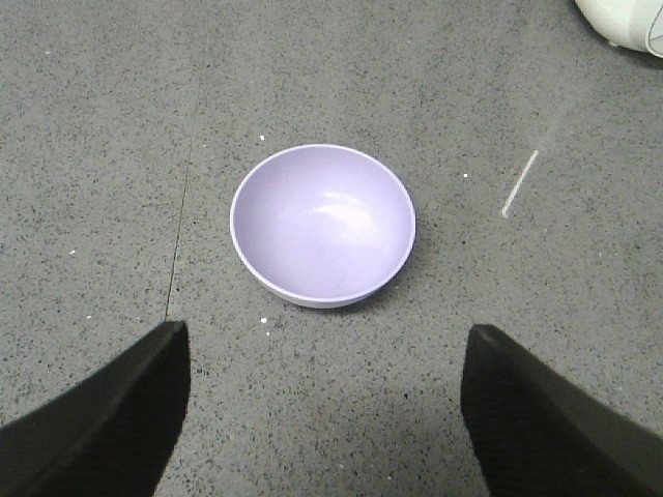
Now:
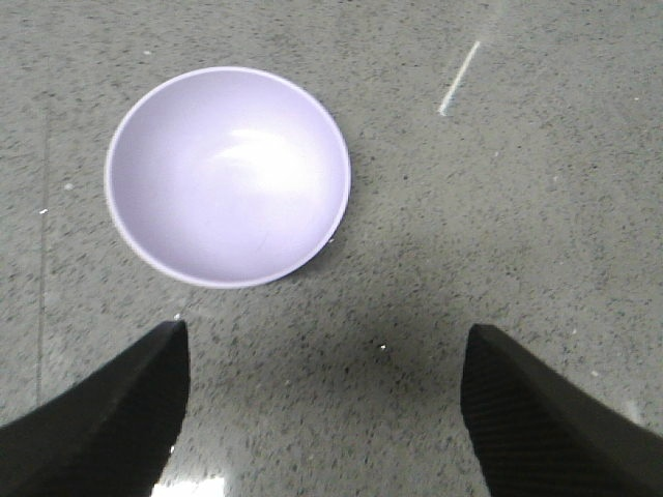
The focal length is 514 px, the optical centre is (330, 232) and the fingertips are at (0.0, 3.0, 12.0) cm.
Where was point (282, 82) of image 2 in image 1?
[368, 158]
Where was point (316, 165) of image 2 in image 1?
[388, 221]
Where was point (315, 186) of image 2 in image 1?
[386, 238]
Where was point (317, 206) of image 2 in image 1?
[385, 252]
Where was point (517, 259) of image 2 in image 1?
[564, 319]
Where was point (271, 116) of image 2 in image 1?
[355, 183]
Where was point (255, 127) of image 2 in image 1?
[341, 191]
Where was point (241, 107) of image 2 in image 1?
[333, 175]
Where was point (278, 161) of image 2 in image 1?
[357, 219]
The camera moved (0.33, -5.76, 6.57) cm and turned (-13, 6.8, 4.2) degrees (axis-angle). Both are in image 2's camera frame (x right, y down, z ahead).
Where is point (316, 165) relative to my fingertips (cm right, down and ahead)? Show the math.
Same point in image 1: (388, 221)
Lens distortion: small
Corrected for the turn = (388, 221) rotated by (13, -6.8, -4.2) degrees = (322, 100)
Parallax in y = 100 − 165 = -65 px
Pixels from centre = 100 − 232 = -132 px
Depth = (focal length × move down − pixels from centre × move ahead) ÷ parallax = (514 × (-5.76) − (-132) × 6.57) ÷ (-65) = (-2960.64 − (-867.24)) ÷ (-65) = -2093.4 ÷ (-65) = 32.2 cm
Right of the camera = (x − centre x) × depth ÷ focal length = (316 − 330) × 32.2 ÷ 514 = -0.9 cm
Down from the camera = (y − centre y) × depth ÷ focal length = (165 − 232) × 32.2 ÷ 514 = -4.2 cm
Offset = (right, down, depth) − fingertips = (-0.9, -4.2, 32.2) − (0.0, 3.0, 12.0) = (-0.9, -7.2, 20.2) cm
Would closing now pinch that exact spot? no
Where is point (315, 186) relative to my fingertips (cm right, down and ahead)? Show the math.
Same point in image 1: (386, 238)
Lens distortion: small
Corrected for the turn = (386, 238) rotated by (13, -6.8, -4.2) degrees = (321, 118)
Parallax in y = 118 − 186 = -68 px
Pixels from centre = 118 − 232 = -114 px
Depth = (focal length × move down − pixels from centre × move ahead) ÷ parallax = (514 × (-5.76) − (-114) × 6.57) ÷ (-68) = (-2960.64 − (-748.98)) ÷ (-68) = -2211.66 ÷ (-68) = 32.5 cm
Right of the camera = (x − centre x) × depth ÷ focal length = (315 − 330) × 32.5 ÷ 514 = -0.9 cm
Down from the camera = (y − centre y) × depth ÷ focal length = (186 − 232) × 32.5 ÷ 514 = -2.9 cm
Offset = (right, down, depth) − fingertips = (-0.9, -2.9, 32.5) − (0.0, 3.0, 12.0) = (-0.9, -5.9, 20.5) cm
Would closing now pinch that exact spot? no
